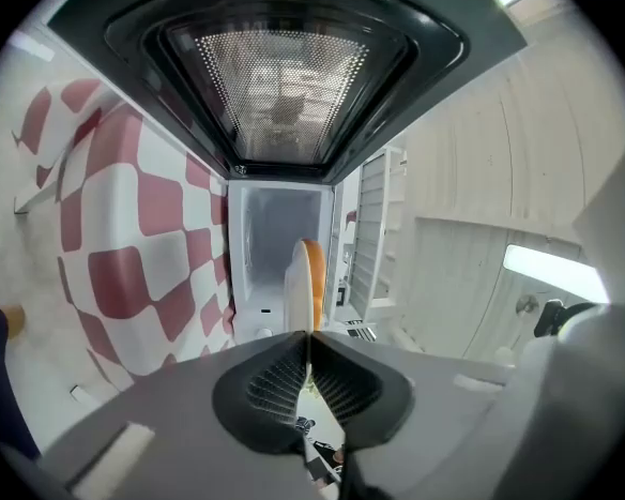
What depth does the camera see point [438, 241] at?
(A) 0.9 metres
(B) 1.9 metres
(B)
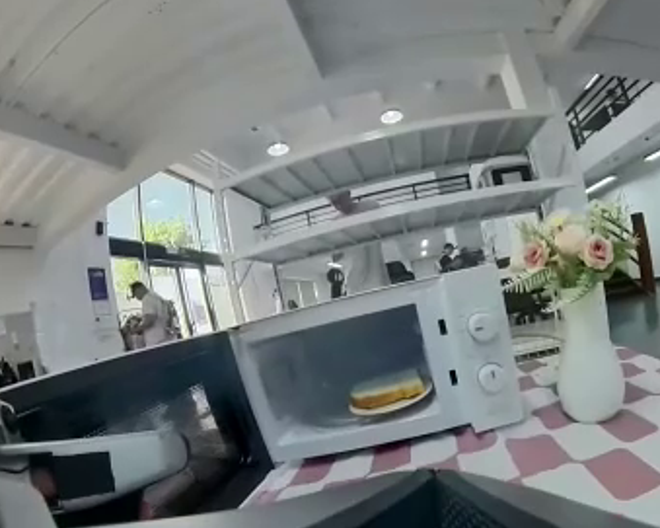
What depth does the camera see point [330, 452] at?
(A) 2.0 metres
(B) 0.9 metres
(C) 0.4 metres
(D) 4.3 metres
(C)
